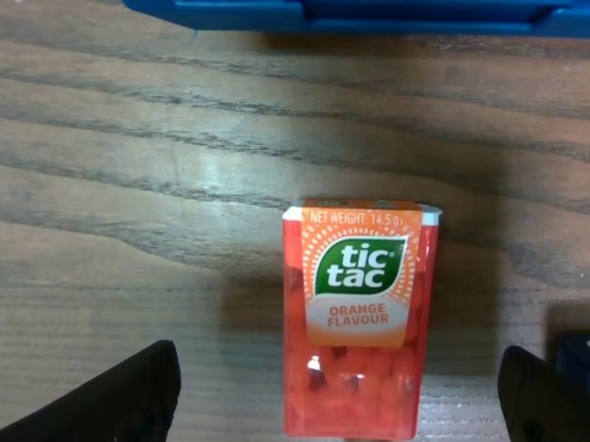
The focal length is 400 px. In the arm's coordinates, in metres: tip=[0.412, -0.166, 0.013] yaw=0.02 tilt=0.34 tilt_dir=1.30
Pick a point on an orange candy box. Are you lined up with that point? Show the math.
Orange candy box: at (363, 321)
Spot straight below the gripper: (330, 357)
Offset right in the image ≈ 0.008 m
Offset up in the image ≈ 0.011 m
Image right, in the arm's axes = (cos(yaw), sin(yaw)) = (cos(0.02), sin(0.02)) = (1.000, 0.020)
Image up, in the arm's axes = (-sin(yaw), cos(yaw)) = (-0.020, 1.000)
Move = offset right × image right + offset up × image up = 0.008 × (1.000, 0.020) + 0.011 × (-0.020, 1.000) = (0.008, 0.011) m
Target = tip + move = (0.412, -0.166) + (0.008, 0.011) = (0.420, -0.155) m
Distance to move = √(0.008² + 0.011²) = 0.014 m
Lined up (within 0.02 m)? 0.014 < 0.02, so yes
